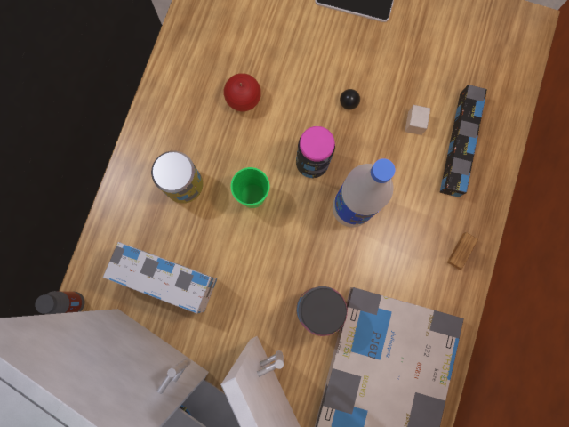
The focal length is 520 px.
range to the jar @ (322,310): 83 cm
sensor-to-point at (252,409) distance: 47 cm
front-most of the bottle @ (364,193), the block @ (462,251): The bottle
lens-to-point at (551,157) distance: 88 cm
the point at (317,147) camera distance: 87 cm
